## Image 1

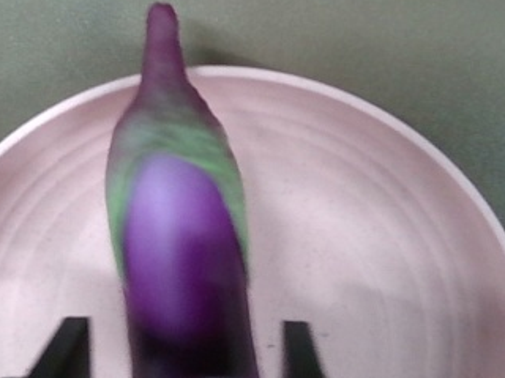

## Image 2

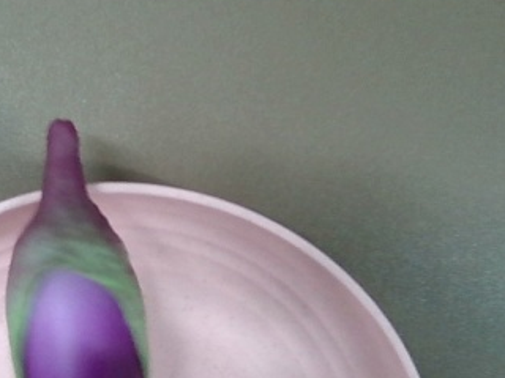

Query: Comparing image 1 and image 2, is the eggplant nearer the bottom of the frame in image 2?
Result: Yes.
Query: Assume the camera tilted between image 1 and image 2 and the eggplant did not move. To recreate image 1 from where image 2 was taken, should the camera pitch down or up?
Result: Down.
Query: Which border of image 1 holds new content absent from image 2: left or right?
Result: Left.
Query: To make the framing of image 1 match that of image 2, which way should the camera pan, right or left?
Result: Right.
